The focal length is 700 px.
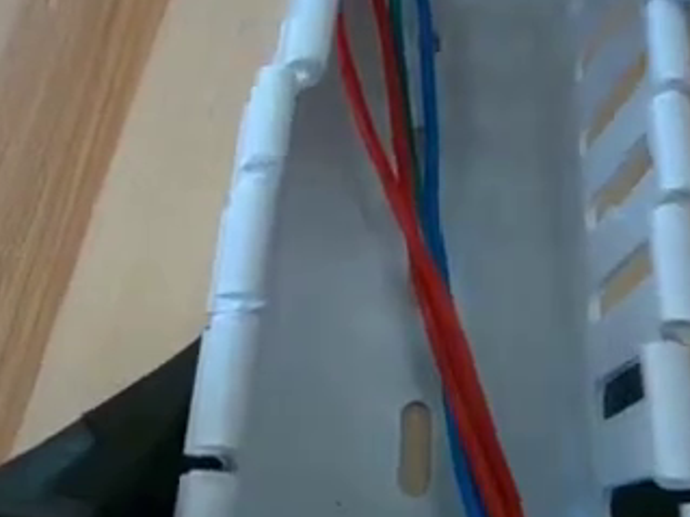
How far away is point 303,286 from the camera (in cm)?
12.4

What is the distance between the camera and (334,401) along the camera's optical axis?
0.389 ft

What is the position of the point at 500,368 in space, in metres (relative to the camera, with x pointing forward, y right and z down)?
(0.121, 0.027, 0.019)

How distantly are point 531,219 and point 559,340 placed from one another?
0.02 metres

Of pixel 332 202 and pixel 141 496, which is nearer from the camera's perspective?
pixel 141 496

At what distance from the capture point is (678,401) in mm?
78

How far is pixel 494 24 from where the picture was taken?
138mm

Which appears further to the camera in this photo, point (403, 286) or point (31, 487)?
point (403, 286)

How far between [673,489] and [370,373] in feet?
0.18

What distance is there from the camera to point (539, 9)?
13.9 centimetres

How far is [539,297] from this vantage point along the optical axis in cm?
12.4

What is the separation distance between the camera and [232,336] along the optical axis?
0.08 meters

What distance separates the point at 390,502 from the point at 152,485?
2.22 inches

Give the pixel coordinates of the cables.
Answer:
(435, 310)

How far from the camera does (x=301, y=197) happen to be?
129 mm

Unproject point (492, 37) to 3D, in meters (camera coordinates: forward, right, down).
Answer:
(0.137, 0.029, -0.044)

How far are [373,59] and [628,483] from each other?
8.8cm
